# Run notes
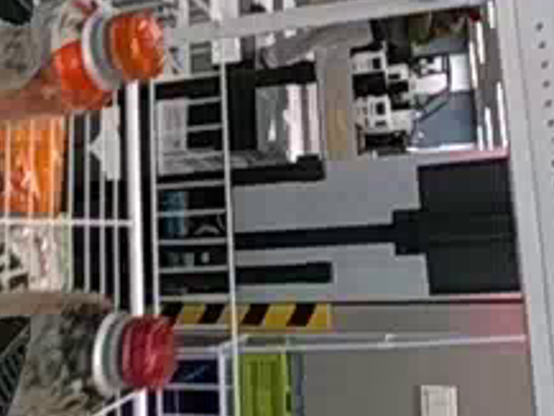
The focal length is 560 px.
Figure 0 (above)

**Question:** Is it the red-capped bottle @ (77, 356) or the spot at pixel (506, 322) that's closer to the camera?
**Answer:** That's the red-capped bottle @ (77, 356).

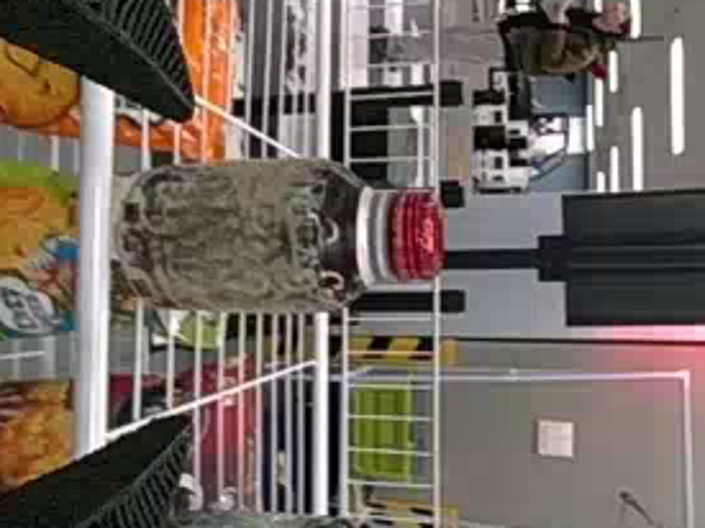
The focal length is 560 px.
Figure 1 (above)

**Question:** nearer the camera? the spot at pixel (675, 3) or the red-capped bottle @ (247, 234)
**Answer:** The red-capped bottle @ (247, 234) is the nearer one.

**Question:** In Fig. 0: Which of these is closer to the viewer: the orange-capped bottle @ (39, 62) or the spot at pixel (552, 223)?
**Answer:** The nearer one is the orange-capped bottle @ (39, 62).

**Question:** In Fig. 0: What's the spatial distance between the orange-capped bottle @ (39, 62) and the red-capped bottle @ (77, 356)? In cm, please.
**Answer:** Roughly 15.3 cm in a straight line.

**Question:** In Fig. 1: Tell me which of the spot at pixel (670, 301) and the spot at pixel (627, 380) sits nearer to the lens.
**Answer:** The spot at pixel (670, 301), by the look of it.

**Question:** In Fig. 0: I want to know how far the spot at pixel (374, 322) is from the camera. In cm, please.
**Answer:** 206.9 cm.

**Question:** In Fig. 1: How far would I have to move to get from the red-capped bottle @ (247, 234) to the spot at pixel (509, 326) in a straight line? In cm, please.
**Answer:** I'd say 181.8 cm.

